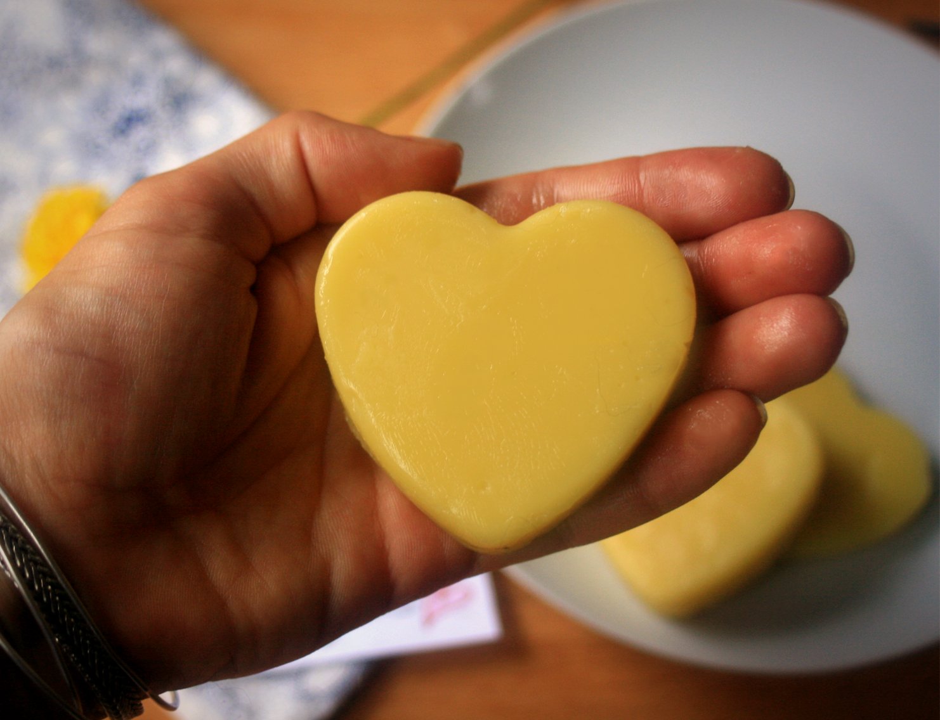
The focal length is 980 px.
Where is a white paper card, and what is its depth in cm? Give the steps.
Position in the image: (421, 625)
Endpoints: (278, 668), (496, 604)
Apparent size = √((496 - 278)² + (668 - 604)²) = 227 px
Real size ≈ 5.2 cm
Depth = focal length × real size / apparent size = 980 × 5.2 / 227 = 22.4 cm
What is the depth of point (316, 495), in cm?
19.0
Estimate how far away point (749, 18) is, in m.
0.257
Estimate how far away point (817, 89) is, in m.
0.260
